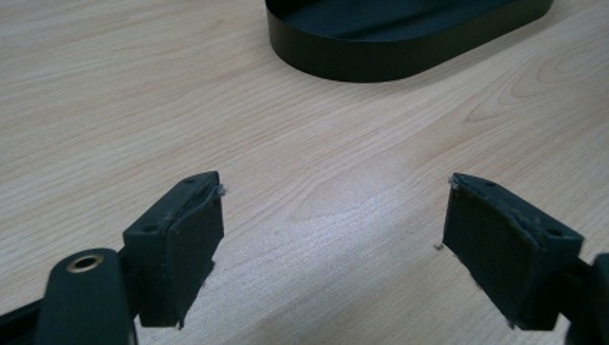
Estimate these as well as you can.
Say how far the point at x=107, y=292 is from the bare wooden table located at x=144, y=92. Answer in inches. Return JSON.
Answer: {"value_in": 7.9}
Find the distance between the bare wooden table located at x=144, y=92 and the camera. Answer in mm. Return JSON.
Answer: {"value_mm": 222}
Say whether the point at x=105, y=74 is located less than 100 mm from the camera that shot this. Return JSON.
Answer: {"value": false}
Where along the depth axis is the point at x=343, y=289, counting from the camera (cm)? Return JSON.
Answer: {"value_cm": 13.1}
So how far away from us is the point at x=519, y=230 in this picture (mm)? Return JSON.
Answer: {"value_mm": 68}
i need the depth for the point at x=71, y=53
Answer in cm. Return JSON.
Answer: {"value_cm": 26.1}
